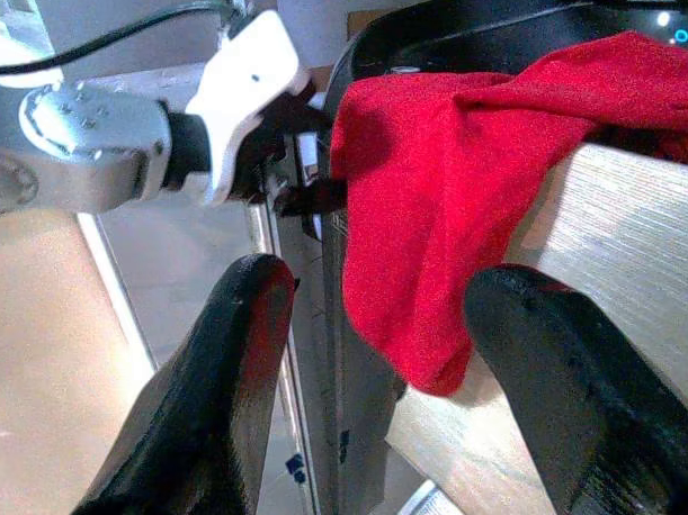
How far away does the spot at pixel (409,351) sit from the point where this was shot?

25.1 cm

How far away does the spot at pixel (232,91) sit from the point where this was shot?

21.9 cm

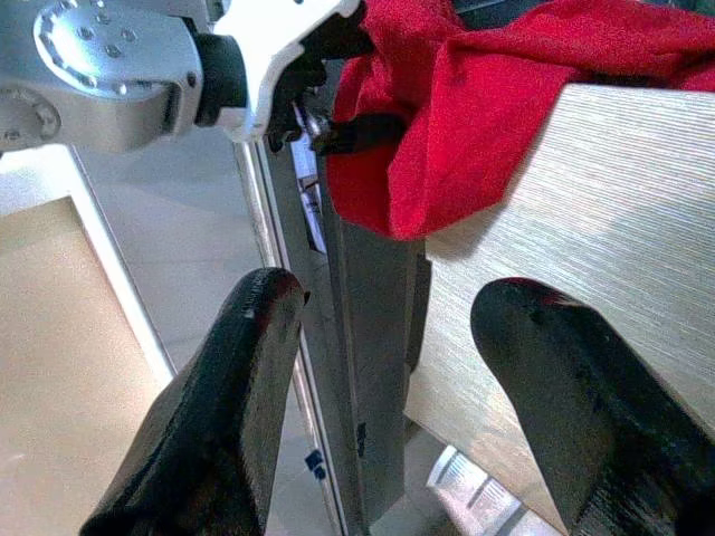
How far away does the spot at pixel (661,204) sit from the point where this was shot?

17.0 cm

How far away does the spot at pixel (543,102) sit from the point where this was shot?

20.1 cm

